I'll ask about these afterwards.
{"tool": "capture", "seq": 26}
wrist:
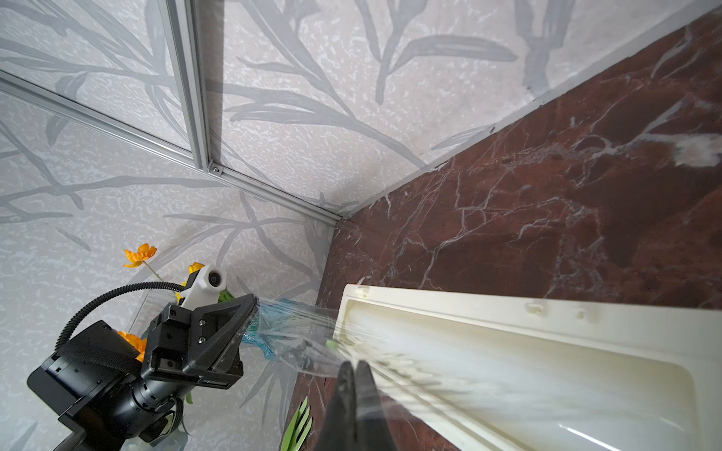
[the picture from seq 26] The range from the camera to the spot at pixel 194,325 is 28.5 cm.
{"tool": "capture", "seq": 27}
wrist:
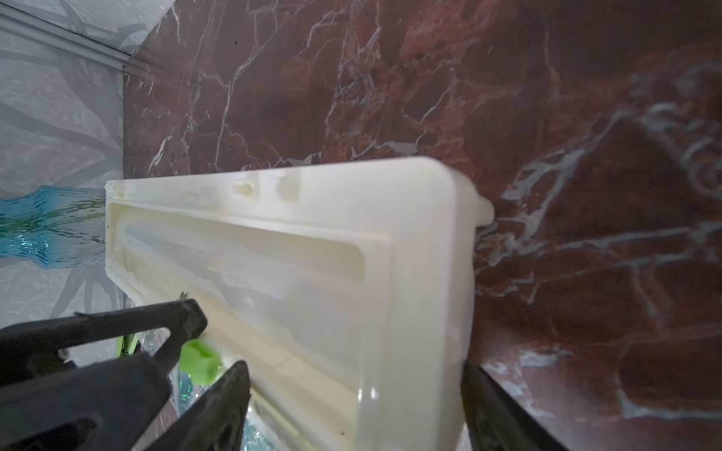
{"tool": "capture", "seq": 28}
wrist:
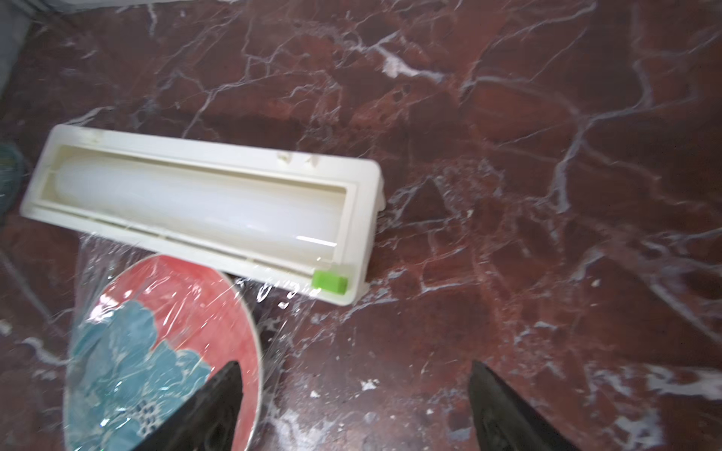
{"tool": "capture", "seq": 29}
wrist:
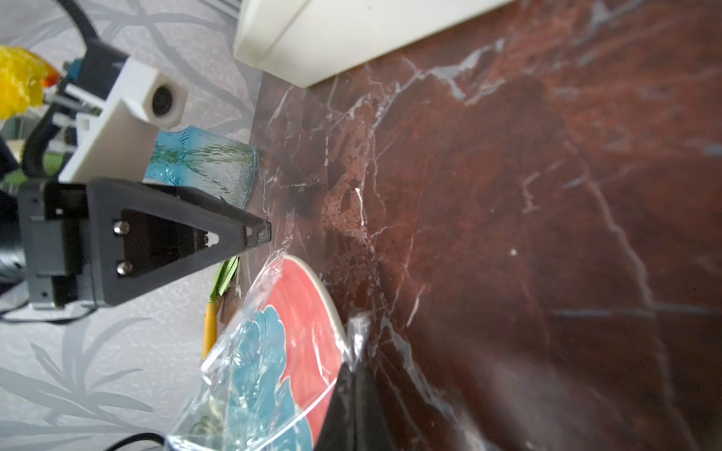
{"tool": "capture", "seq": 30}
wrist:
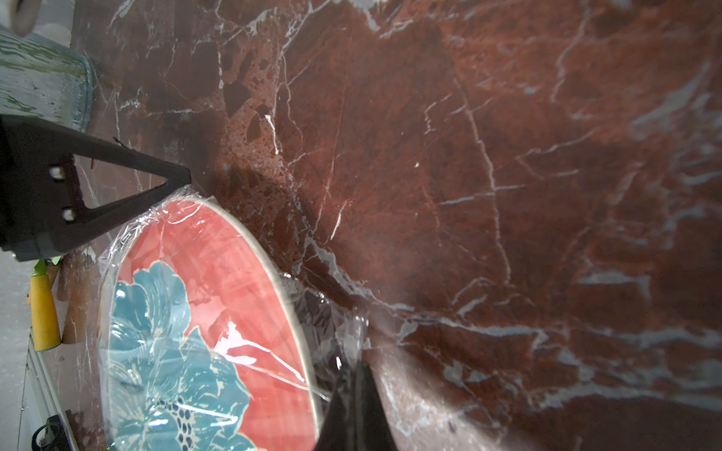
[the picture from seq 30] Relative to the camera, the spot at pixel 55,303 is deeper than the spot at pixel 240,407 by 24.2 cm.
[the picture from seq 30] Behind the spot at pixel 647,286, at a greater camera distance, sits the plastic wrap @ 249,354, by 8.3 cm.
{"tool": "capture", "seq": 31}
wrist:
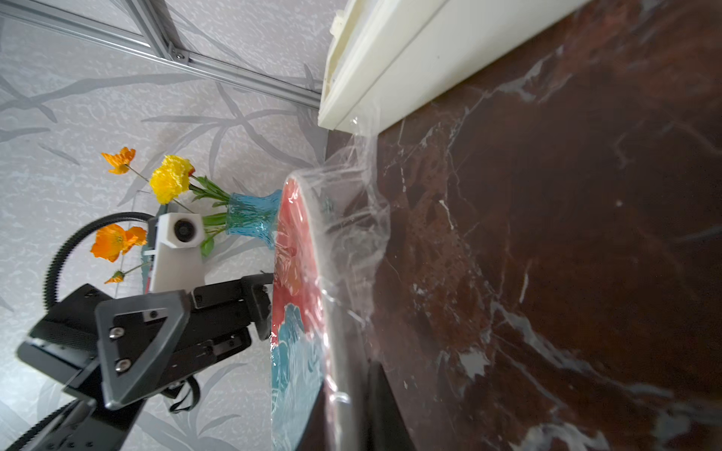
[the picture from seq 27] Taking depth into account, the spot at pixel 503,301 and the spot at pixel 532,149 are 6.2 cm apart.
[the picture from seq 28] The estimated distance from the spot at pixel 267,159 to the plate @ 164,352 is 21.8 cm.
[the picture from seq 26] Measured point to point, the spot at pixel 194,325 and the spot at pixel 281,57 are 33.7 cm apart.
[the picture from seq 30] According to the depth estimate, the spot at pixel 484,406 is 9.5 cm from the camera.
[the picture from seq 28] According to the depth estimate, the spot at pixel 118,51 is 38.3 cm from the camera.
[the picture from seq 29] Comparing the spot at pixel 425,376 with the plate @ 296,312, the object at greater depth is the plate @ 296,312.
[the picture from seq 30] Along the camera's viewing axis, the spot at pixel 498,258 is 9.4 cm out.
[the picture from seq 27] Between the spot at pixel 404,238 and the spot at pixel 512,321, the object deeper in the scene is the spot at pixel 512,321.
